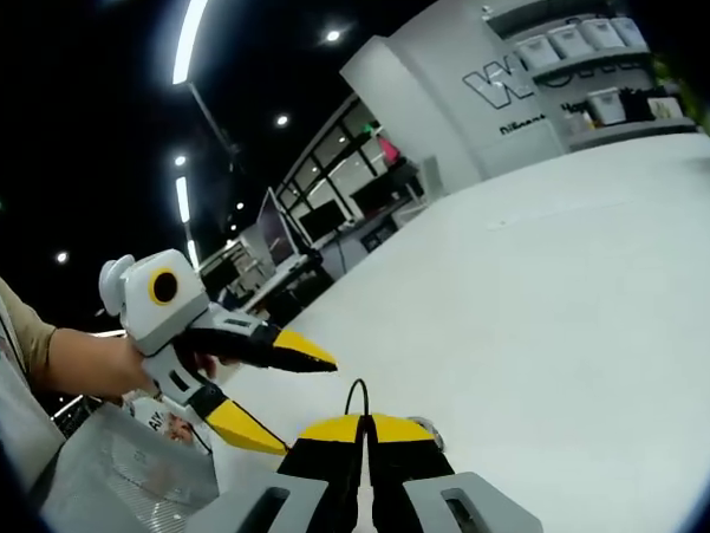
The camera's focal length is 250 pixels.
- Estimate the camera's range to the surface at x=443, y=205. Use millimetres. Digits only.
= 920
- Please tell me the depth of the surface at x=443, y=292 as seen from the camera. Use millimetres. Digits only.
= 318
- Find the depth of the surface at x=506, y=125. Use millimetres. Digits only.
= 1553
- Is the surface at x=505, y=423 further back in the scene than the surface at x=457, y=348? True or false?
= false
- How much distance separates the camera from the surface at x=429, y=119 (millimetres)? Digits only.
= 1939
- Measure the straight-line distance from the surface at x=429, y=119 to the surface at x=428, y=122. Use millimetres. Digits only.
= 27
- Could you estimate how far the surface at x=428, y=122 is from the camera (millimetres)? Digits only.
= 1955
- Checking: how far is the surface at x=506, y=125 from the surface at x=457, y=348 (millimetres)? Digits only.
= 2169
